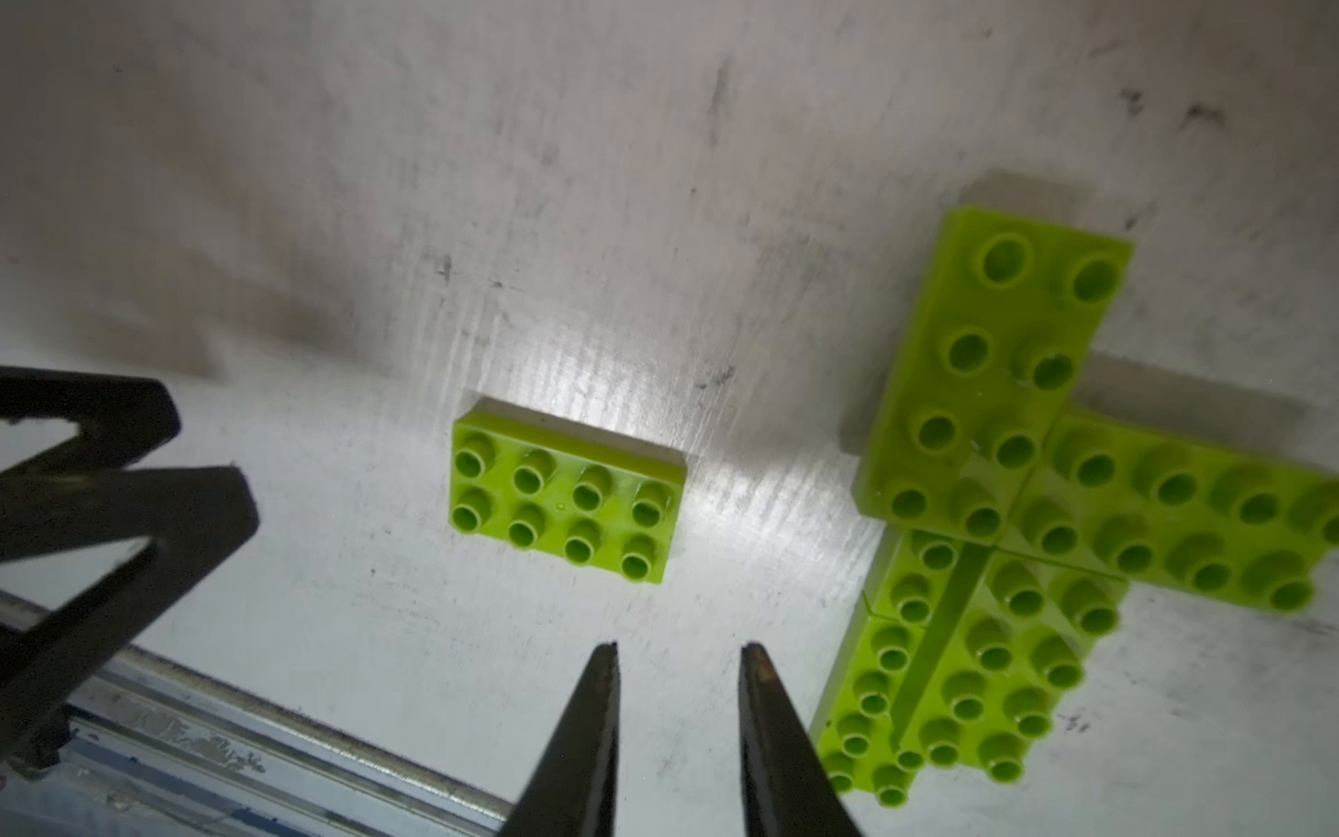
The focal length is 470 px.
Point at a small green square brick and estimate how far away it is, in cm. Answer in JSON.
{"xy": [551, 492], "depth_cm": 13.1}
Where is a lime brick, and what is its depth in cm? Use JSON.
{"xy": [1141, 503], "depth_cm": 10.7}
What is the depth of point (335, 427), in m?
0.142
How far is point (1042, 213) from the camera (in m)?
0.108
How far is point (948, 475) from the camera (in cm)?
10.8
